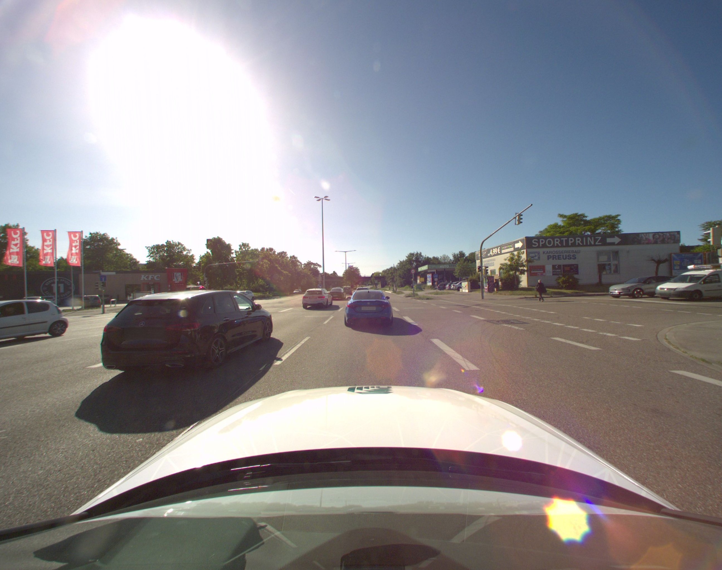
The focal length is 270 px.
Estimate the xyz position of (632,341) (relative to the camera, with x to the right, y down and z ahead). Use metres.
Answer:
(6.74, 1.45, 6.83)

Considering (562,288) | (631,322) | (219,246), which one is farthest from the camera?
(219,246)

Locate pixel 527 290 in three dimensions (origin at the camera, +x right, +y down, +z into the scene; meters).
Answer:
(17.61, 0.79, 29.55)

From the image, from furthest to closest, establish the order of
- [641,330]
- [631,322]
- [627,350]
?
[631,322], [641,330], [627,350]

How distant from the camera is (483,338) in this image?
25.0 ft

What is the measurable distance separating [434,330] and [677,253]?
4168 cm

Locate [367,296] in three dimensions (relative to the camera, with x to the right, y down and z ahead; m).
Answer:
(0.04, 0.47, 9.99)

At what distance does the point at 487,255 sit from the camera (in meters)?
43.2

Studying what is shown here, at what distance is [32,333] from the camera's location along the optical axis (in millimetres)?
9635

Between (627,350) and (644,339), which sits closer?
(627,350)

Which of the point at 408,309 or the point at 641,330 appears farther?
the point at 408,309

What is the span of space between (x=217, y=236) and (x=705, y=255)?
6971cm

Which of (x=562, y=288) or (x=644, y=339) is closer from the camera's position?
(x=644, y=339)

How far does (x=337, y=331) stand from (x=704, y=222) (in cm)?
4898

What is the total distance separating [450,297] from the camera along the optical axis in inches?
1174

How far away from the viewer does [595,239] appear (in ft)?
105

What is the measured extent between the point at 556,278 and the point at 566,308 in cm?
2112

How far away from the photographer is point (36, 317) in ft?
32.1

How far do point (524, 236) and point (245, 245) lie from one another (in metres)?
53.5

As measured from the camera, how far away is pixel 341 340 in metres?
7.70

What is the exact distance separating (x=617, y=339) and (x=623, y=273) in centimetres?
3485

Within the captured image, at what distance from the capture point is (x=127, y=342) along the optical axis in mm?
3931

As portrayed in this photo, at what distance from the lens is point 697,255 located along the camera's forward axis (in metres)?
31.9
